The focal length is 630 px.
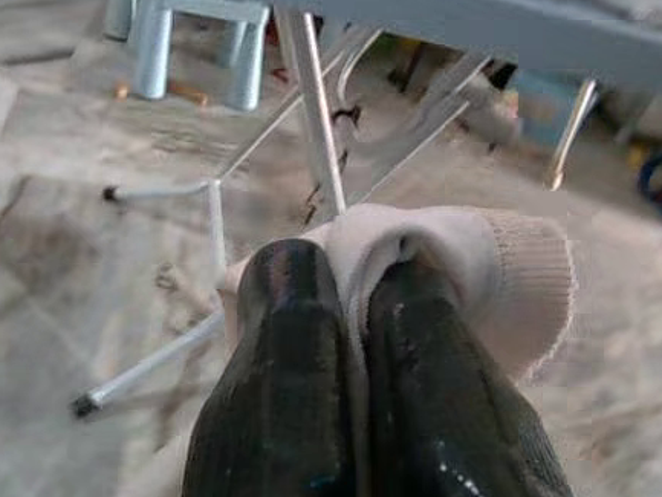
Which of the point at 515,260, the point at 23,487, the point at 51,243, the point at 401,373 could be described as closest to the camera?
the point at 401,373

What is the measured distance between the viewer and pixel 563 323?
101mm

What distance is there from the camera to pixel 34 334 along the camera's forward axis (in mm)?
950

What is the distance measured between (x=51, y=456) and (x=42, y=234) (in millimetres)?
440

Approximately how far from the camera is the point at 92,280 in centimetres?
106.5

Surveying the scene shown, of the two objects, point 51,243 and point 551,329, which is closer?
point 551,329

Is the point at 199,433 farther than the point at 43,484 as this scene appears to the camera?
No

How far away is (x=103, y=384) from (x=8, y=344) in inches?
6.86

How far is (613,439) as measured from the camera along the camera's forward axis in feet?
3.821

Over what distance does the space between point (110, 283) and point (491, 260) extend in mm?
1065

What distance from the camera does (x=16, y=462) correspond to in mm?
816

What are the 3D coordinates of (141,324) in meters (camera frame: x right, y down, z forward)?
(-0.322, 0.130, 1.028)

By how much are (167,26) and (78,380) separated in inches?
36.90

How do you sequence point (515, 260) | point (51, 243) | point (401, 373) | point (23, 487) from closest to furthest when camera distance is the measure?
point (401, 373) < point (515, 260) < point (23, 487) < point (51, 243)

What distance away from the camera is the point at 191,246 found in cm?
120.1

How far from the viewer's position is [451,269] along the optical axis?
0.089 metres

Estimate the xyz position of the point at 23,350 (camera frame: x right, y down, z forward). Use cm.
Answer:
(-47.4, 15.8, 92.5)

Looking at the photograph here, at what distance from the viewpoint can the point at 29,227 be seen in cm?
111.2

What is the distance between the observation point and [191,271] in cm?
115.3

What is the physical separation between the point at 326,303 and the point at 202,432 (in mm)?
22

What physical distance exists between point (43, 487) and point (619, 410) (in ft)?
3.408

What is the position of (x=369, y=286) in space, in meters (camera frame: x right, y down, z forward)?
(0.005, 0.005, 0.085)
